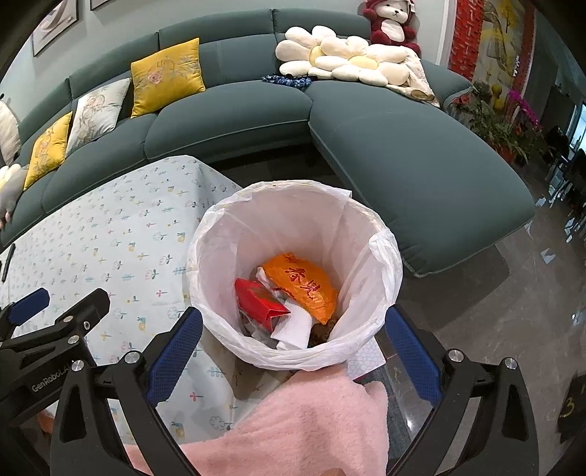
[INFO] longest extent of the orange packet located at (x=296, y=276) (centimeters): 14.2
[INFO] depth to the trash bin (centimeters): 37.6
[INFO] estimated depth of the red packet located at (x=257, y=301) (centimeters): 33.8
